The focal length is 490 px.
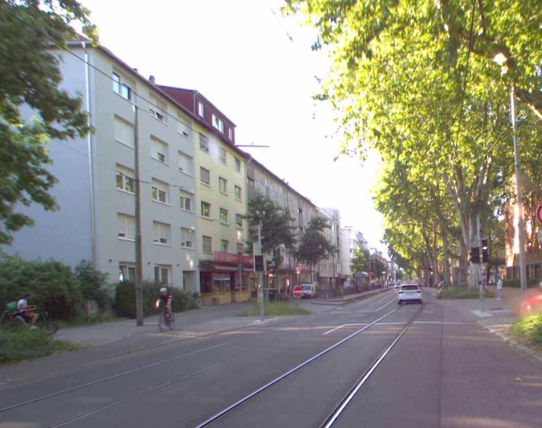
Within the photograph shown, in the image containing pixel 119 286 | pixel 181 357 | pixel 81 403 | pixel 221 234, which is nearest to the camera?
pixel 81 403

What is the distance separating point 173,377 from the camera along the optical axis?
9149mm

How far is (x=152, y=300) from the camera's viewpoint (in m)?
31.0

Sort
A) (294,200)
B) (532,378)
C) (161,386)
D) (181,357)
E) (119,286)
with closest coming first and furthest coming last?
1. (532,378)
2. (161,386)
3. (181,357)
4. (119,286)
5. (294,200)

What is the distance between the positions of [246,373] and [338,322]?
38.0 feet

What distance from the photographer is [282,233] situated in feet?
152

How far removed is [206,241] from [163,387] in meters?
35.6

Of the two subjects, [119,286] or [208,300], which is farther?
[208,300]

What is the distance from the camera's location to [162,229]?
3702 cm

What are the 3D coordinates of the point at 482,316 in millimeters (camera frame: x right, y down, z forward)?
(8710, 4140, 18585)

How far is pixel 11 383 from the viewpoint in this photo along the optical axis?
10.4 meters

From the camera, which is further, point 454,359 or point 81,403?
point 454,359

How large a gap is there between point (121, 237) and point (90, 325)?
25.2 ft

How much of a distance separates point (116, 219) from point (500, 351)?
85.1 feet

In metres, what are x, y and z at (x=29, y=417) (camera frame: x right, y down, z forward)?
(-2.92, 2.58, 6.96)

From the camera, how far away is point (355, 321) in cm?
1919

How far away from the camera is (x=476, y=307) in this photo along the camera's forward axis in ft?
78.2

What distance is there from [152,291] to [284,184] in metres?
39.4

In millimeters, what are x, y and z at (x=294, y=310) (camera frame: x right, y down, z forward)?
(1411, 5361, 27585)

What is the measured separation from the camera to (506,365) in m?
7.73

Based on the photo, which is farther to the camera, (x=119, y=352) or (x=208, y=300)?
(x=208, y=300)

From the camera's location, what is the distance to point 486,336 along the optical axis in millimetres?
12341

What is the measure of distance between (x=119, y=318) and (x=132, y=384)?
67.7 feet
